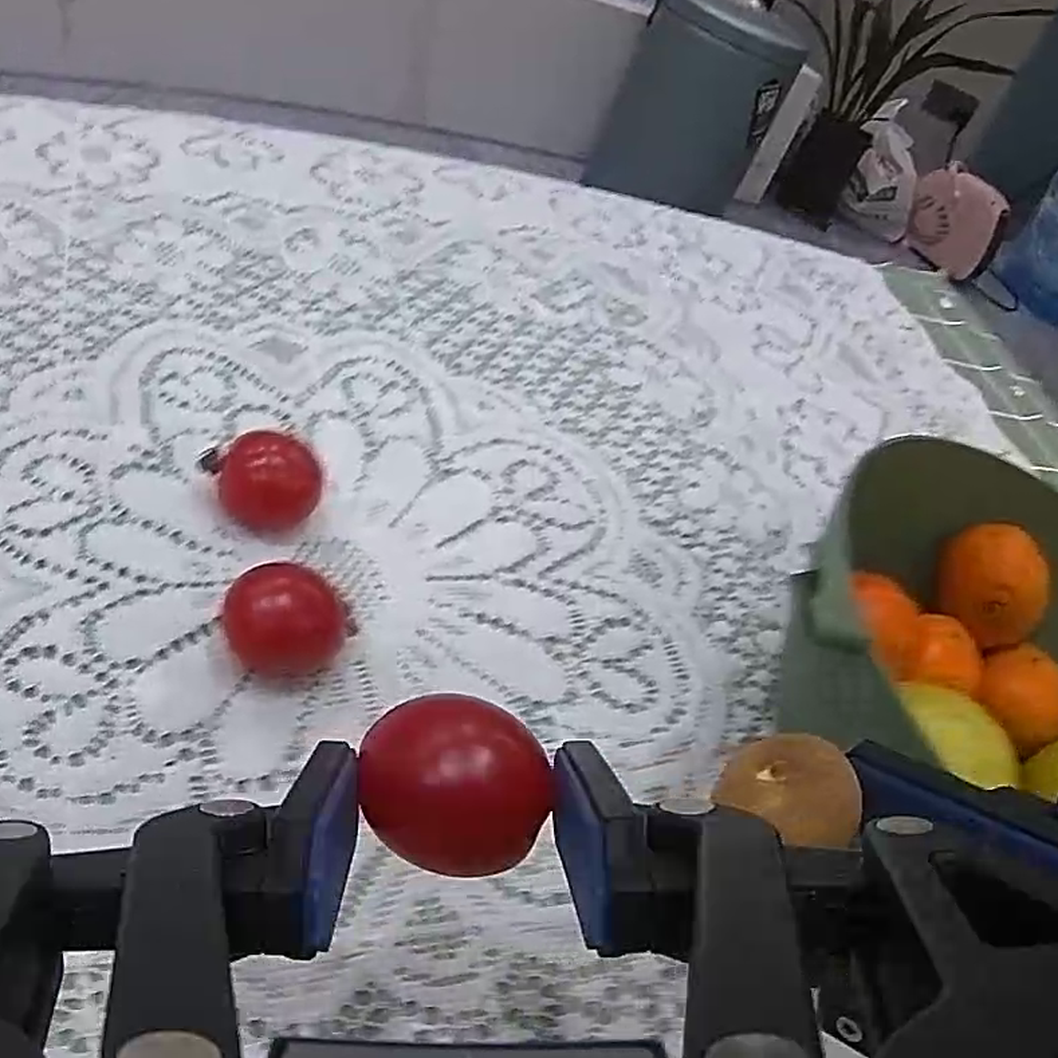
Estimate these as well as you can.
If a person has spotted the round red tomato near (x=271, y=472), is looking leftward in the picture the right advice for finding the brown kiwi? No
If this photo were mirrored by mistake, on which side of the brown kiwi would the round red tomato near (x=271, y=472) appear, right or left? Right
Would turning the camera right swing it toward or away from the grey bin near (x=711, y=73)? Toward
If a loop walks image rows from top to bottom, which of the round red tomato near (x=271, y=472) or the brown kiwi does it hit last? The brown kiwi
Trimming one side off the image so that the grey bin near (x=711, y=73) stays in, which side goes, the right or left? Left
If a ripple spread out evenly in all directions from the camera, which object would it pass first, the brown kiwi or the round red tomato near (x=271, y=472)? The brown kiwi
